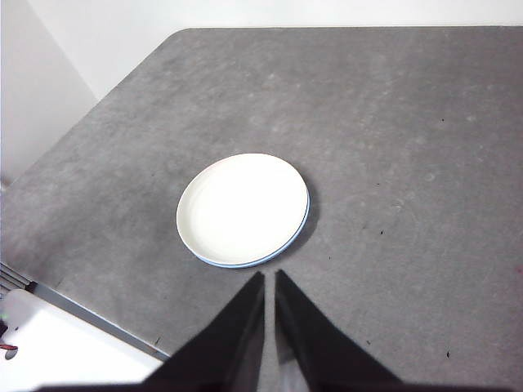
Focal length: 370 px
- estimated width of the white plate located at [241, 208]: 7.9 in
